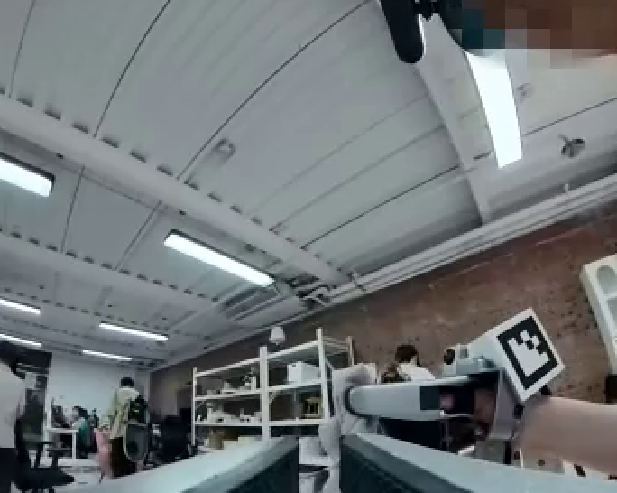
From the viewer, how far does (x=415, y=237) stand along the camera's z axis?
3190mm

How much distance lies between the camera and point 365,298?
139.63 inches

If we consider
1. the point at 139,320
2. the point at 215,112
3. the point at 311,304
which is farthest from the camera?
the point at 139,320

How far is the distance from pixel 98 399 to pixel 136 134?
5.502 metres

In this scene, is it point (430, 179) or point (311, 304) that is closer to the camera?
point (430, 179)

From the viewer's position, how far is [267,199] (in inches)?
102.32

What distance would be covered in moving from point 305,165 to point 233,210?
0.850 m

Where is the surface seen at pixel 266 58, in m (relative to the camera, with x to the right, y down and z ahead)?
(-0.259, -1.167, 1.582)

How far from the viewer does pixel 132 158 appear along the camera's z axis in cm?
199.8

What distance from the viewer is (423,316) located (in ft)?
9.578

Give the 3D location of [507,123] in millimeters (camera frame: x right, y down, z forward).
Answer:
(1256, -847, 1513)

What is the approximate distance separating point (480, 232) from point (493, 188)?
0.464 metres

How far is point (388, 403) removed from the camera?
19.2 cm

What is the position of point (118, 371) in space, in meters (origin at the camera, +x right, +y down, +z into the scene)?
(-4.183, 2.516, 4.820)

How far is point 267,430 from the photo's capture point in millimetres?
2861

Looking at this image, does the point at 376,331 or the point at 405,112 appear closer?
the point at 405,112

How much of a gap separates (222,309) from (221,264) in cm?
187.9

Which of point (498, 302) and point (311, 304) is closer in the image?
point (498, 302)

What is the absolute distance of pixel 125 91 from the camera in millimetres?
1592

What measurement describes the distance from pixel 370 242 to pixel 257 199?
4.749 feet

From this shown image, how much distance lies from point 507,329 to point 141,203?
2889mm

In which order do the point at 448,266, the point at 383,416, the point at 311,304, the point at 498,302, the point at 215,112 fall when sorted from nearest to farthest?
the point at 383,416, the point at 215,112, the point at 498,302, the point at 448,266, the point at 311,304

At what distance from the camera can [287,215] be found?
9.213 feet
